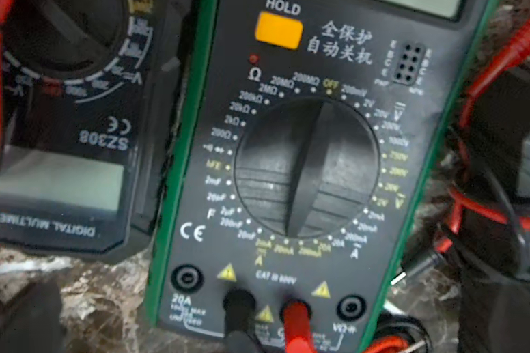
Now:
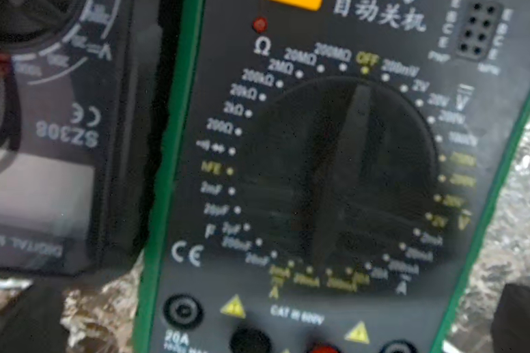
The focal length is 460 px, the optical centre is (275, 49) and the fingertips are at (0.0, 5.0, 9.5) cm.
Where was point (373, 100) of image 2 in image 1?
[335, 113]
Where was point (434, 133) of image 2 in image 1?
[378, 137]
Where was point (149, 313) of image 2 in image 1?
[159, 280]
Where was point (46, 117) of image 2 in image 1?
[87, 127]
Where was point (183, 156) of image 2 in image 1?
[192, 156]
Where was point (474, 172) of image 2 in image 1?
[406, 166]
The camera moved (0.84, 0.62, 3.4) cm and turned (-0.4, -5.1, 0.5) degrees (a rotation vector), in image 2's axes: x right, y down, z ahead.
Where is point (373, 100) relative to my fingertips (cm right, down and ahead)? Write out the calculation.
In image 1: (335, 113)
Lens distortion: small, but non-square pixels can throw off triangulation
Depth ≈ 9.7 cm
Right of the camera = (x − centre x) × depth / focal length = (373 − 275) × 9.7 / 460 = 2.1 cm
Down from the camera = (y − centre y) × depth / focal length = (100 − 49) × 9.7 / 460 = 1.1 cm
Offset = (right, down, depth) − fingertips = (2.1, 1.1, 9.7) − (0.0, 5.0, 9.5) = (2.1, -3.9, 0.2) cm
Between the fingers? no
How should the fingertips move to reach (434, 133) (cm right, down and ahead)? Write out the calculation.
In image 1: (378, 137)
Lens distortion: small
With the camera's turn undone = (378, 137) rotated by (0.4, 5.1, -0.5) degrees = (423, 135)
Disparity in x = 423 − 434 = -11 px
Pixels from centre = 423 − 275 = 148 px
Depth = (focal length × move right − pixels from centre × move ahead) / disparity = (460 × 0.84 − 148 × 3.4) / (-11) = (386.4 − 503.2) / (-11) = -116.8 / (-11) = 10.6 cm
Right of the camera = (x − centre x) × depth / focal length = (434 − 275) × 10.6 / 460 = 3.7 cm
Down from the camera = (y − centre y) × depth / focal length = (133 − 49) × 10.6 / 460 = 1.9 cm
Offset = (right, down, depth) − fingertips = (3.7, 1.9, 10.6) − (0.0, 5.0, 9.5) = (3.7, -3.1, 1.1) cm
Between the fingers? no
